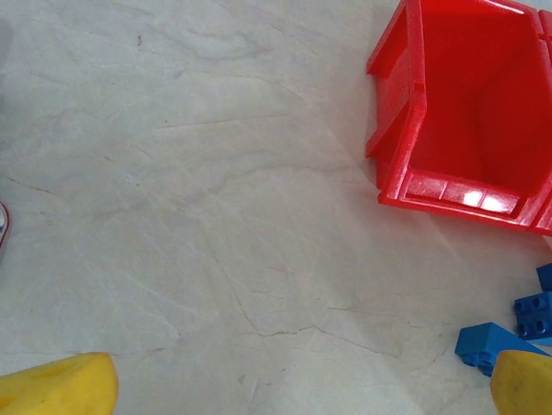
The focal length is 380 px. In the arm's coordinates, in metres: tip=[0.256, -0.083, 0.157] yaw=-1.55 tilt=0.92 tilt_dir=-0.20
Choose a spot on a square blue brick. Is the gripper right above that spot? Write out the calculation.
Square blue brick: pixel (480, 343)
Going straight down, the gripper lands at: (234, 392)
Offset right in the picture ≈ 0.150 m
Offset up in the picture ≈ 0.029 m
Picture right, in the arm's axes = (cos(yaw), sin(yaw)) = (cos(-1.55), sin(-1.55)) = (0.021, -1.000)
Picture up, in the arm's axes = (-sin(yaw), cos(yaw)) = (1.000, 0.021)
Move = offset right × picture right + offset up × picture up = 0.150 × (0.021, -1.000) + 0.029 × (1.000, 0.021) = (0.032, -0.149) m
New position = tip + move = (0.256, -0.083) + (0.032, -0.149) = (0.288, -0.232) m
Distance to move = √(0.032² + (-0.149)²) = 0.152 m
Lined up (within 0.02 m)? 0.152 ≥ 0.02, so no
